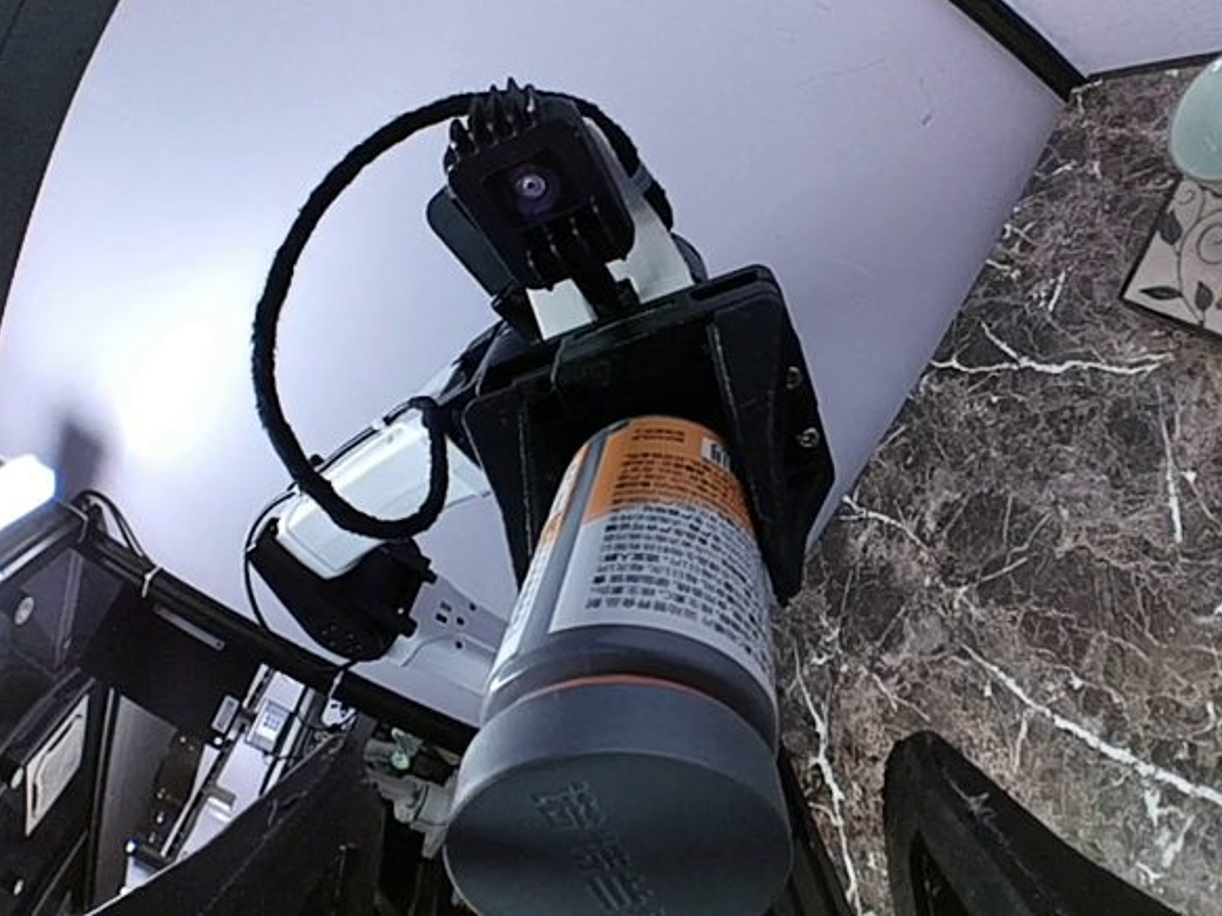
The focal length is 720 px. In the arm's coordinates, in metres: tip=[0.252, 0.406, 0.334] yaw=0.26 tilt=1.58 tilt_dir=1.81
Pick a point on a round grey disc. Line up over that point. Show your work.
Round grey disc: pixel (611, 795)
Spot straight below the gripper: (632, 779)
Gap right in the picture ~ 0.003 m
Gap up in the picture ~ -0.007 m
Picture right, in the arm's axes = (cos(yaw), sin(yaw)) = (cos(0.26), sin(0.26)) = (0.966, 0.257)
Picture up, in the arm's axes = (-sin(yaw), cos(yaw)) = (-0.257, 0.966)
Move = gap right * picture right + gap up * picture up = 0.003 * (0.966, 0.257) + (-0.007) * (-0.257, 0.966) = (0.005, -0.006) m
Target = tip + move = (0.252, 0.406) + (0.005, -0.006) = (0.257, 0.400) m
Distance to move = sqrt(0.005**2 + (-0.006)**2) = 0.008 m
Lined up before moving (within 0.02 m)? 0.008 < 0.02, so yes
